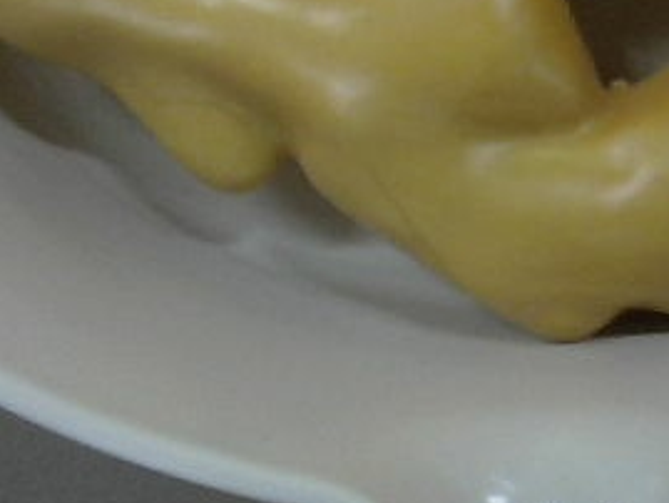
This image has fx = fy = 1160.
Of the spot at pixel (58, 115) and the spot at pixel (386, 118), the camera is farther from the spot at pixel (58, 115).
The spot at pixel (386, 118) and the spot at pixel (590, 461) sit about 4.8 centimetres from each other.
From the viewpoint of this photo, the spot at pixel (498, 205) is 14.3 centimetres away.
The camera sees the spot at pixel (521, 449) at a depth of 13.4 centimetres.
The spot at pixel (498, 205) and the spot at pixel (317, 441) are 3.7 centimetres apart.
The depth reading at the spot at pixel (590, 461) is 13.1 centimetres.
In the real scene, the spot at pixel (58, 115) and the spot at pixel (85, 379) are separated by 5.7 centimetres, point to point.
